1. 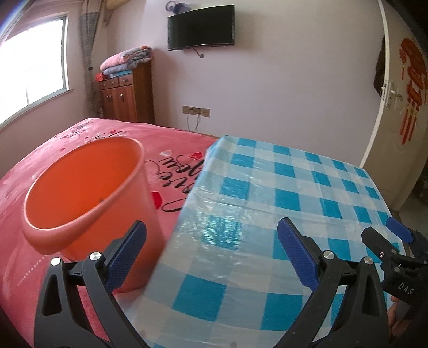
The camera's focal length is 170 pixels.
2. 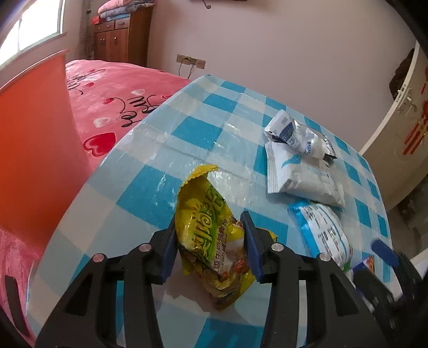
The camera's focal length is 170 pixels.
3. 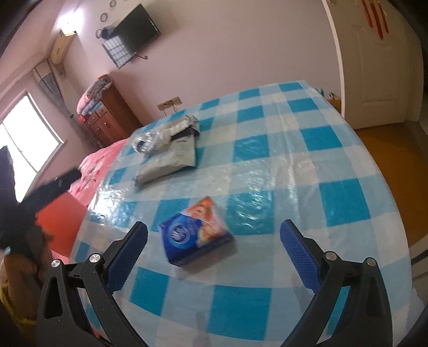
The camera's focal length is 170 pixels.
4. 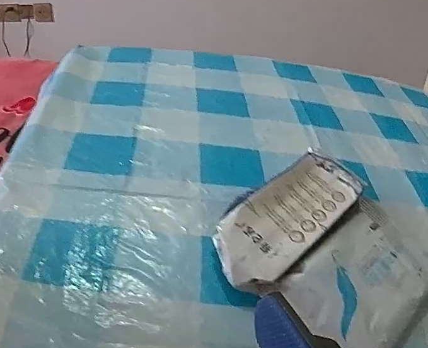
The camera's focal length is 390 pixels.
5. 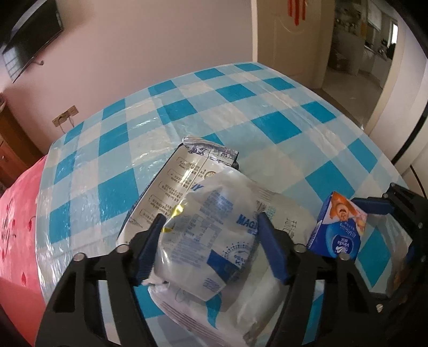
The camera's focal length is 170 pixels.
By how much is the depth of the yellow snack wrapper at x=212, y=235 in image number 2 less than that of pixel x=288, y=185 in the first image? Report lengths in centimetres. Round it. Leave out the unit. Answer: 25
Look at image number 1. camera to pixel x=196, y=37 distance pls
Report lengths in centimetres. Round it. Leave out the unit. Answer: 112
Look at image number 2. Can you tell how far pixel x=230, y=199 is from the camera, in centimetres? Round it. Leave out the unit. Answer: 16
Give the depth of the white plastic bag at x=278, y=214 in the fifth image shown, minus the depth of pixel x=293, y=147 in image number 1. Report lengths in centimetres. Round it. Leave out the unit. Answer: -130
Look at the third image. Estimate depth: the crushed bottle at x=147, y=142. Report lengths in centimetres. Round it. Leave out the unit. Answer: 32
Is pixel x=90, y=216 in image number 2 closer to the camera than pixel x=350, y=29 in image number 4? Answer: Yes
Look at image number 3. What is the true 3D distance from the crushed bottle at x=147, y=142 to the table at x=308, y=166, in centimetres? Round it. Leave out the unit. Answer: 30
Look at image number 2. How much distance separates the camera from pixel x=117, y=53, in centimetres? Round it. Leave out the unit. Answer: 125
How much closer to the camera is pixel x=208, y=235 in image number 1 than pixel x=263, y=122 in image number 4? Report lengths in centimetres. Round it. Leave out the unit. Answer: 16
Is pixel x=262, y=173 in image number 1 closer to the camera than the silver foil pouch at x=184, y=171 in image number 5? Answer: No
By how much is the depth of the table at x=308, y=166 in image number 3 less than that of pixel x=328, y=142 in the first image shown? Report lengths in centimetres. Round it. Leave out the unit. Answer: 104
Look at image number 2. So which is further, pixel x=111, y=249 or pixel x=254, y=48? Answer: pixel x=254, y=48
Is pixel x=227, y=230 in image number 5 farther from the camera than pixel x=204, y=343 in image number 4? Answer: No
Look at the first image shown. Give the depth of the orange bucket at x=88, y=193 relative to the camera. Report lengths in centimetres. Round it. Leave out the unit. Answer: 26
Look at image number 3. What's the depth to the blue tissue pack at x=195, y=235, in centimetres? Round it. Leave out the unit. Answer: 16
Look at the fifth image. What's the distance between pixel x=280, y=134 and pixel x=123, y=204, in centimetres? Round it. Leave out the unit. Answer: 21
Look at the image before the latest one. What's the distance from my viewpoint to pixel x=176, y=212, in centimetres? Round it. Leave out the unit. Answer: 28
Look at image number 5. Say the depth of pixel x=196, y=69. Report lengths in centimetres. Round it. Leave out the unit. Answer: 116
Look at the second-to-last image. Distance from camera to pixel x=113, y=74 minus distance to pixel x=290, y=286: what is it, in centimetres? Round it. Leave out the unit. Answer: 21
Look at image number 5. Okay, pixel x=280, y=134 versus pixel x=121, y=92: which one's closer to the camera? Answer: pixel x=280, y=134
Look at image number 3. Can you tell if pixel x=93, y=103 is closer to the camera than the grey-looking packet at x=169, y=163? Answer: No
